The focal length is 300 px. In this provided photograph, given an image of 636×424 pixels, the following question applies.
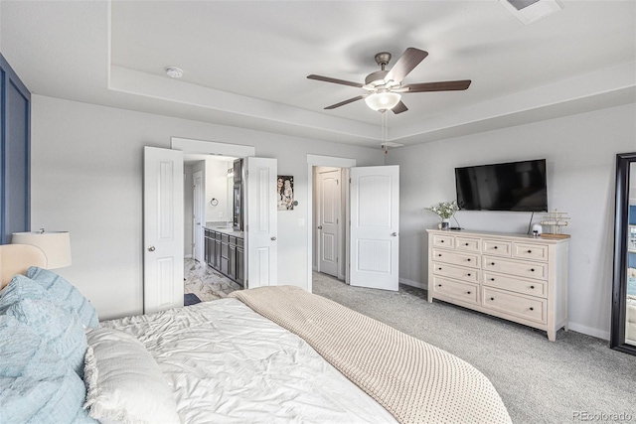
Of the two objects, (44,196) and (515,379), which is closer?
(515,379)

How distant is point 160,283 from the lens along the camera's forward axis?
3.34 meters

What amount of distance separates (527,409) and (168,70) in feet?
12.9

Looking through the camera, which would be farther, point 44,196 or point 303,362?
point 44,196

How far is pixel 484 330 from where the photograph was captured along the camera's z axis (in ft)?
11.0

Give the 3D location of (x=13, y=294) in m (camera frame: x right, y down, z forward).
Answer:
(-1.24, 0.33, 1.24)

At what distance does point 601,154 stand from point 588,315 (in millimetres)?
1740

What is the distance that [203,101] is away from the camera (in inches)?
126

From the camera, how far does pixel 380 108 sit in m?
2.57

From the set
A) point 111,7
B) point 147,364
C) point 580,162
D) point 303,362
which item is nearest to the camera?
point 147,364

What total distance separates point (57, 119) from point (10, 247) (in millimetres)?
1744

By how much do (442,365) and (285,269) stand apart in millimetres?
3255

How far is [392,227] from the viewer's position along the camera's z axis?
4.87 m

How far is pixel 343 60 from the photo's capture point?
103 inches

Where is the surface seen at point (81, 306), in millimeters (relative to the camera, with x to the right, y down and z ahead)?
(-1255, 502, 1619)

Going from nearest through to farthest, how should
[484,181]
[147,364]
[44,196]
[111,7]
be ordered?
[147,364], [111,7], [44,196], [484,181]

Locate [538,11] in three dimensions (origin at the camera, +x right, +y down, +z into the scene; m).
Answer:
(1.35, -1.23, 1.86)

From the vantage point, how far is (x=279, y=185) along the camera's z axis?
4.44 metres

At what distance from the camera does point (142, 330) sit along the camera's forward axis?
6.04ft

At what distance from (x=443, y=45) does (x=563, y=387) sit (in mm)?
2785

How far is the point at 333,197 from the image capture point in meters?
5.89

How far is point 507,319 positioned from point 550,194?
1.56 m

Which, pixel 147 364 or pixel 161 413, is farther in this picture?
pixel 147 364
